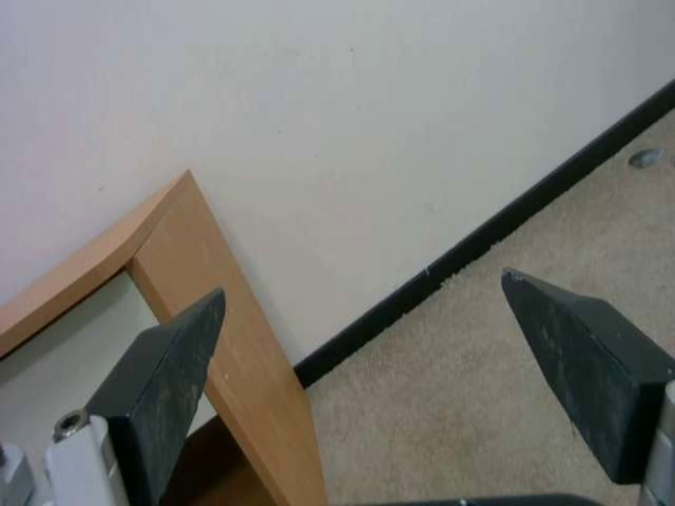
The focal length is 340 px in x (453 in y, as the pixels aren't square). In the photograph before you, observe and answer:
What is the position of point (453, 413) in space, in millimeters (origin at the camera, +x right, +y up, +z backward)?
(203, -209, -604)

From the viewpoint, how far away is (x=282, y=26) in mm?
634

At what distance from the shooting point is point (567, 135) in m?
0.873

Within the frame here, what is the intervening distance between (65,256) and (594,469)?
0.893m

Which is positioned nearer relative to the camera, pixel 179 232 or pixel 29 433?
pixel 29 433

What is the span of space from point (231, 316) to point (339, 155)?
351mm

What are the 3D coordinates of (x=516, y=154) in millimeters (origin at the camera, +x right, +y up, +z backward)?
(442, 188, -847)

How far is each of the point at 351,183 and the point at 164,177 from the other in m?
0.371

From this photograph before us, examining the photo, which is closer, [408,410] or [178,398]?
[178,398]

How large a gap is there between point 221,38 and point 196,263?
33.6cm

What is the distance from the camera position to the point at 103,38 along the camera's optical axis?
1.858ft

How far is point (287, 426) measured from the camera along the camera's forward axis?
0.561 meters

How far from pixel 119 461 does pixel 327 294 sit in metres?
0.730

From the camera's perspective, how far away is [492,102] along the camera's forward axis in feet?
2.600

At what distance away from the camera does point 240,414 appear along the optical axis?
15.97 inches

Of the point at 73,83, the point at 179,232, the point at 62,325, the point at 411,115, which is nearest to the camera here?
the point at 62,325

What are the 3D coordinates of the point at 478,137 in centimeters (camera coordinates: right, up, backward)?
(33.0, 21.0, -80.6)

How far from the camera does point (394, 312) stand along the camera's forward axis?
854mm

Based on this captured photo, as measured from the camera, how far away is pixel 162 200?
45.0cm

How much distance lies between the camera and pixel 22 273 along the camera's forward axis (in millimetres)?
621

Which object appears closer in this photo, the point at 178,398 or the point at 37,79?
the point at 178,398

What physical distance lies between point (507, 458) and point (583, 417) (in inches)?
19.87

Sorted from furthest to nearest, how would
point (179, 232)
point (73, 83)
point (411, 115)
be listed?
point (411, 115)
point (73, 83)
point (179, 232)
